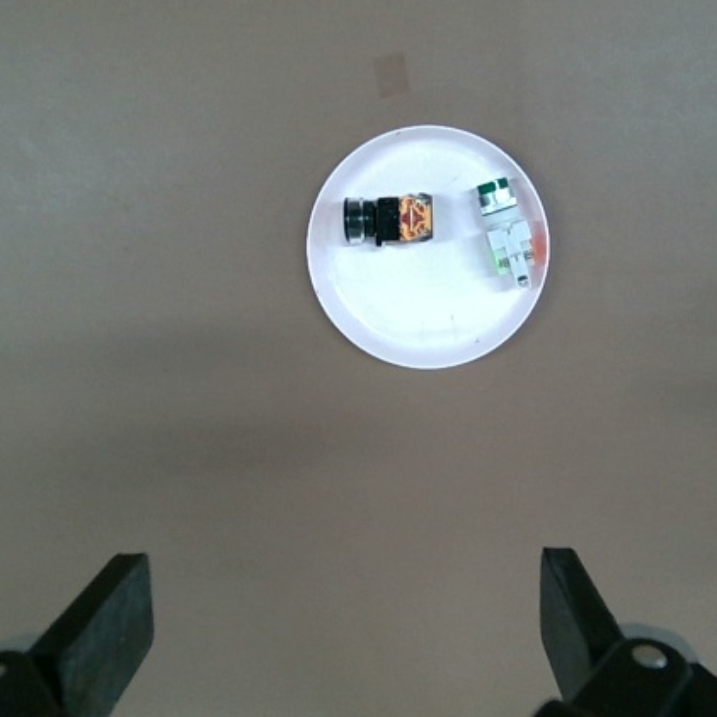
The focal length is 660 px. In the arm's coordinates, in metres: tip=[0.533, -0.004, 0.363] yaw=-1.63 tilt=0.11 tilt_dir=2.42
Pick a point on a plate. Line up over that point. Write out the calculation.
Plate: pixel (430, 304)
Spot straight below the gripper: (411, 312)
Error right in the image ≈ 0.015 m
Error up in the image ≈ 0.006 m
Image right, in the arm's axes = (cos(yaw), sin(yaw)) = (cos(-1.63), sin(-1.63)) = (-0.059, -0.998)
Image up, in the arm's axes = (-sin(yaw), cos(yaw)) = (0.998, -0.059)
Move = error right × image right + error up × image up = 0.015 × (-0.059, -0.998) + 0.006 × (0.998, -0.059) = (0.005, -0.015) m
New position = tip + move = (0.533, -0.004) + (0.005, -0.015) = (0.538, -0.019) m
Length of the move = √(0.005² + (-0.015)²) = 0.016 m
Lined up already (within 0.02 m)? 0.016 < 0.02, so yes
